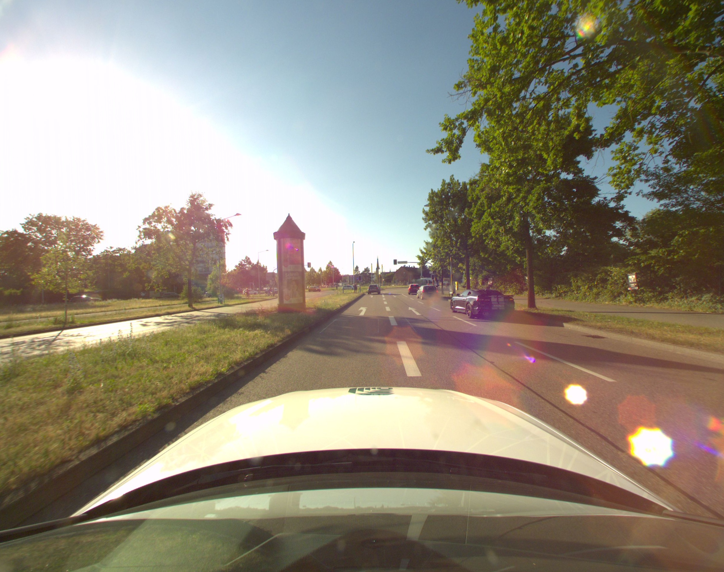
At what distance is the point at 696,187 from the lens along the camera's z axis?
32.3 ft

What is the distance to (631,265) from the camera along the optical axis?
13918 mm

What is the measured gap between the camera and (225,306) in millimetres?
29232

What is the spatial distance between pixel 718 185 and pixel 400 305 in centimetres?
1534

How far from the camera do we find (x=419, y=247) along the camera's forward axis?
3303 cm

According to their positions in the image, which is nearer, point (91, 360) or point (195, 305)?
point (91, 360)

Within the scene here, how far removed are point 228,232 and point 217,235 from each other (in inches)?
41.0

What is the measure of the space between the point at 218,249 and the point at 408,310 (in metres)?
22.2

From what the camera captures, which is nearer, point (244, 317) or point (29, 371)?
point (29, 371)

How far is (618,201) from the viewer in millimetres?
9776

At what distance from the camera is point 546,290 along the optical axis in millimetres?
19968

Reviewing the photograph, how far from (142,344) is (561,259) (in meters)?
25.8

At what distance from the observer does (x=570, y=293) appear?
18556 mm

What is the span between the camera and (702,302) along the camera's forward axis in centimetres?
1095

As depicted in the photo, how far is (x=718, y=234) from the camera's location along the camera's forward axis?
1173 cm

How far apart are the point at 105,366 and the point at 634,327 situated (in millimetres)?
12868

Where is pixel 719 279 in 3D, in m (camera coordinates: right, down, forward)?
(13.86, -0.20, 10.64)

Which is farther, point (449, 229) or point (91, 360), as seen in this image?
point (449, 229)

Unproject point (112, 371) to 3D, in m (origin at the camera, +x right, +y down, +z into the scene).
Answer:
(-4.15, 1.39, 4.42)

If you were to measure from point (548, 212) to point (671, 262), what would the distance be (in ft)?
25.0

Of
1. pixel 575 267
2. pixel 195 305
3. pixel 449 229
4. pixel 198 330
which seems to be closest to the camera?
pixel 198 330

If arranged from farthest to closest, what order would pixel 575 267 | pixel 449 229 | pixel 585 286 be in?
pixel 449 229, pixel 575 267, pixel 585 286

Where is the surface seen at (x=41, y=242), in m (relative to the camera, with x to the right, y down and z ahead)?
(-69.70, -8.87, 58.00)
